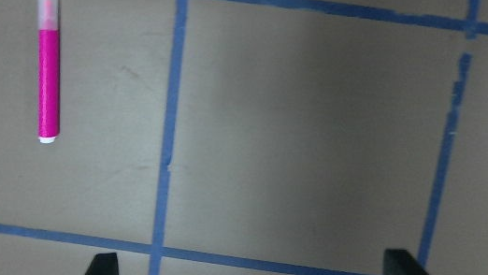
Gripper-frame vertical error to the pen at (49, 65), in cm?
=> It's 6.6 cm up in the gripper's frame.
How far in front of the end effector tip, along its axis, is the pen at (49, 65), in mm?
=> About 213 mm along the axis.
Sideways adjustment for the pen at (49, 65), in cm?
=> Roughly 15.4 cm to the left.
